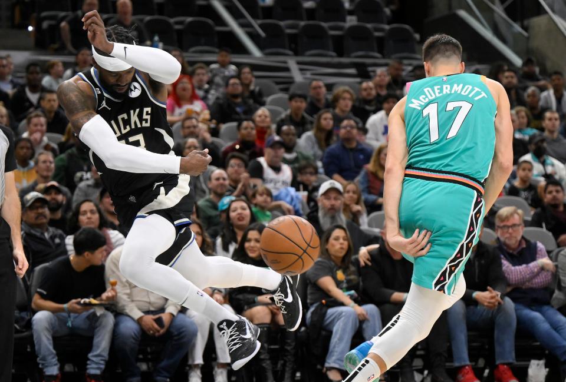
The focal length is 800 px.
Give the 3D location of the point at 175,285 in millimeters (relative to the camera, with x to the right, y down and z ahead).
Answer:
(-662, 587, 4934)

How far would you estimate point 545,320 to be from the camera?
25.8 feet

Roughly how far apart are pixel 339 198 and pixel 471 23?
9.31 meters

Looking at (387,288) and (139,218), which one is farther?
(387,288)

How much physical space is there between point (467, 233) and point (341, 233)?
3.39 m

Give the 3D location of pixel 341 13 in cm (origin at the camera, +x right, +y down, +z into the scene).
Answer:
(131, -401, 1800)

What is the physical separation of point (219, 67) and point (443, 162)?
9657 mm

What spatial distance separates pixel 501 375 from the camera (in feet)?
24.9

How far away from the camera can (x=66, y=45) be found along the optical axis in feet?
47.4

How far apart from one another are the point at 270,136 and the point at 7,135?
533cm

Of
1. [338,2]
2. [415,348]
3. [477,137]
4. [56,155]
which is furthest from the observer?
[338,2]

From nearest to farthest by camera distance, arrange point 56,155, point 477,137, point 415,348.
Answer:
point 477,137 < point 415,348 < point 56,155

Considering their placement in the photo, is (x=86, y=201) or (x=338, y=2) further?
(x=338, y=2)

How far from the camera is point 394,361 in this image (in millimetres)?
4762

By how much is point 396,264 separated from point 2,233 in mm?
4166

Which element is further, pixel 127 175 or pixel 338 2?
pixel 338 2

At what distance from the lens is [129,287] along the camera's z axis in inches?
298

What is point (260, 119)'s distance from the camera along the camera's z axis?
1104cm

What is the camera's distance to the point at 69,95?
4.86 meters

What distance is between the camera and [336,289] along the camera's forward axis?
773 centimetres

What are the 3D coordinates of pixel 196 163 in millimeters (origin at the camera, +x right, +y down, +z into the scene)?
(-515, -162, 4758)

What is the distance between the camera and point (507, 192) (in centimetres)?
1077

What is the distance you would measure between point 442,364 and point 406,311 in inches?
114
